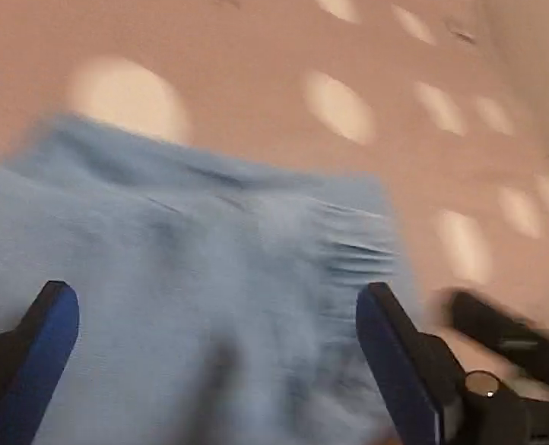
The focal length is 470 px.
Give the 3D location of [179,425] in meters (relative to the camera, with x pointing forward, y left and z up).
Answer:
(0.189, 0.039, -0.090)

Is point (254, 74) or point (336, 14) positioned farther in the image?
point (336, 14)

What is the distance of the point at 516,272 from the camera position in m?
0.48

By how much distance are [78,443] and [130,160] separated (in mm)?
132

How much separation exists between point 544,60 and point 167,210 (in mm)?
1233

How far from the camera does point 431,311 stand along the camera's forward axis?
0.35 meters

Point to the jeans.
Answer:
[177, 273]

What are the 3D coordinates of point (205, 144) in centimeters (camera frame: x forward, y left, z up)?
(28.4, 4.2, 4.8)

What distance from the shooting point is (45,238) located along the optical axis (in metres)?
0.19

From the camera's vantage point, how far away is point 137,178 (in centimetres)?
21.6

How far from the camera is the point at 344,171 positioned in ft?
1.18

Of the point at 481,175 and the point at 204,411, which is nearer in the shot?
the point at 204,411

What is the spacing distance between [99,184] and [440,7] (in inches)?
31.36

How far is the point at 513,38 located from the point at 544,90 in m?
0.18

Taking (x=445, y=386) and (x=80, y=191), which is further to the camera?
(x=80, y=191)

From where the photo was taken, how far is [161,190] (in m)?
0.22

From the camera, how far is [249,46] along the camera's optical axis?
36.1 centimetres

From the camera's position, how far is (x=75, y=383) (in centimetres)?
17.2
